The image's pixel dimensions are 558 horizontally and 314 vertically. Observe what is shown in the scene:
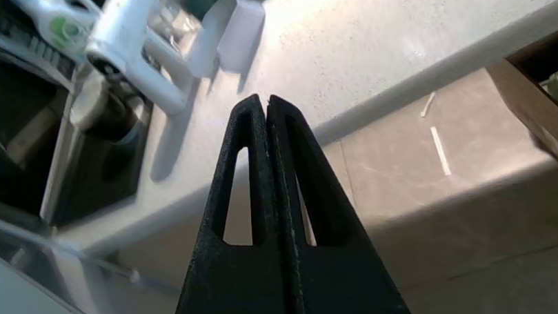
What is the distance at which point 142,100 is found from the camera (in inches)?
32.55

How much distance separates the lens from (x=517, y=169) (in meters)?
1.249

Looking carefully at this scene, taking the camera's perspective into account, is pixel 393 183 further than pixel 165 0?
Yes

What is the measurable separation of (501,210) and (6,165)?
1182mm

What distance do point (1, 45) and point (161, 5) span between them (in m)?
0.433

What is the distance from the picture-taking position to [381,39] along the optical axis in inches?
21.44

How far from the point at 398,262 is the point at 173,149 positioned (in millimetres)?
859

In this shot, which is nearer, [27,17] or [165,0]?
[165,0]

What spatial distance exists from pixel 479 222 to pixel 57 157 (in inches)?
42.00

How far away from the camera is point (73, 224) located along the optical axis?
792 millimetres

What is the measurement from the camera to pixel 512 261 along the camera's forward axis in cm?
116.6

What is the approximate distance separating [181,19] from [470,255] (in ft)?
3.107

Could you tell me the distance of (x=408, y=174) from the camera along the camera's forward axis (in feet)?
4.656

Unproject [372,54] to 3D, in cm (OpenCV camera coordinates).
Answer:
(11.1, -12.3, 54.2)

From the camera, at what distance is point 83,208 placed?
0.789m

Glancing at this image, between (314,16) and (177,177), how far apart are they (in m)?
0.314

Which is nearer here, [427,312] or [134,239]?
[134,239]

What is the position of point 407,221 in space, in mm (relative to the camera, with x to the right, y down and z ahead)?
(368, 183, 1357)

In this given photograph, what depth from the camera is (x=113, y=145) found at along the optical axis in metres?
0.823

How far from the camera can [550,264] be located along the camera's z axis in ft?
3.680

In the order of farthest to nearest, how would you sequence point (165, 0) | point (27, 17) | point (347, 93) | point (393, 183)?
1. point (393, 183)
2. point (27, 17)
3. point (165, 0)
4. point (347, 93)

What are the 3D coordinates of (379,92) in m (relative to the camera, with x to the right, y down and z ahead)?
(0.110, -0.074, 0.512)

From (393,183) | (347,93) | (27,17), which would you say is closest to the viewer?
(347,93)
